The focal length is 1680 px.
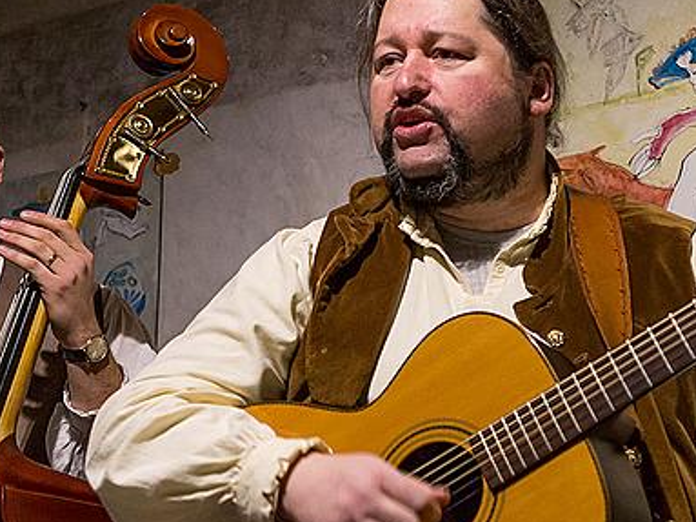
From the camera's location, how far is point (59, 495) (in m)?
2.51

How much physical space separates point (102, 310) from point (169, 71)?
0.47m

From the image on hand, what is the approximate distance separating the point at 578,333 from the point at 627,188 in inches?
35.3

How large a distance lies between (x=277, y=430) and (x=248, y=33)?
5.78ft

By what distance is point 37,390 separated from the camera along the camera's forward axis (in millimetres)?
2910

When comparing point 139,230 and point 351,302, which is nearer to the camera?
point 351,302

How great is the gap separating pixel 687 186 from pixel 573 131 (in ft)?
0.96

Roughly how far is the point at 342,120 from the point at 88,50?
96 centimetres

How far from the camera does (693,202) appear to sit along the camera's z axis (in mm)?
2906

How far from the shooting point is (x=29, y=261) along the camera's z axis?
9.03ft

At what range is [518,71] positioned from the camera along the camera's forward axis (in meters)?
2.40

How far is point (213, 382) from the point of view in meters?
2.32

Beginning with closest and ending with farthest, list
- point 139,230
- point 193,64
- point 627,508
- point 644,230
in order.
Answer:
point 627,508
point 644,230
point 193,64
point 139,230

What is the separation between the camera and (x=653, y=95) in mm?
3011

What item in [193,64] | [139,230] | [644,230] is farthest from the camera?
[139,230]

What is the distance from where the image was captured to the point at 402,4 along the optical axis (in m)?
2.41

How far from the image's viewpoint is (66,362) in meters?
2.86

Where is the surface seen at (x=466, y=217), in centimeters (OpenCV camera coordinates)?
(17, -6, 239)

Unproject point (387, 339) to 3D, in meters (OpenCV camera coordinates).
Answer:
(0.06, 0.11, 2.31)

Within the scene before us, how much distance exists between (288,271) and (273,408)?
24 cm

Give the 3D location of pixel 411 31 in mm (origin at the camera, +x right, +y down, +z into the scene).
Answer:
(89, -321, 2370)

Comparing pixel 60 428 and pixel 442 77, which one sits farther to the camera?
pixel 60 428

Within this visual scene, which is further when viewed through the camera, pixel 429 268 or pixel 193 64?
pixel 193 64
